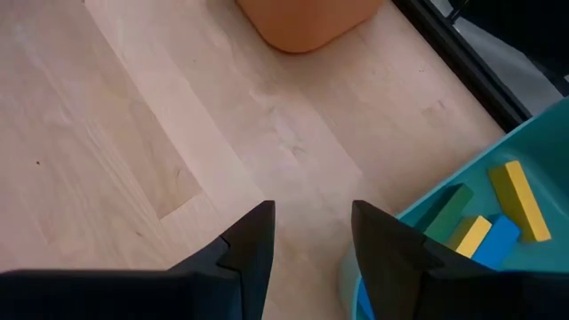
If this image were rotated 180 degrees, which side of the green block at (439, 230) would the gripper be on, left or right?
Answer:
Right
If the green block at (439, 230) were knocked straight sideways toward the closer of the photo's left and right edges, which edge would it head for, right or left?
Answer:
Right
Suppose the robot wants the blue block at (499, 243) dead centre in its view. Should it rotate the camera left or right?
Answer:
Right
